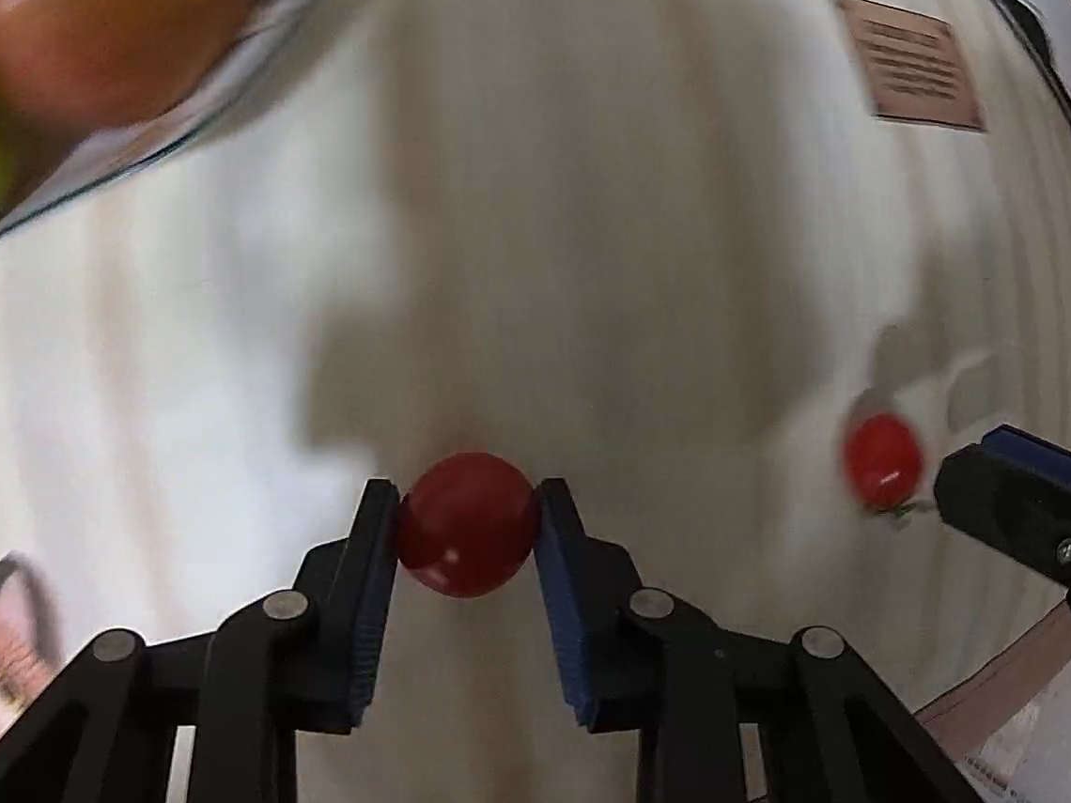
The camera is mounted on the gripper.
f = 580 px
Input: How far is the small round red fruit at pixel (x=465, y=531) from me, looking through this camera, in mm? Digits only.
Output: 107
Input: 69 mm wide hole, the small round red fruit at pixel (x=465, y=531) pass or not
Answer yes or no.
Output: yes
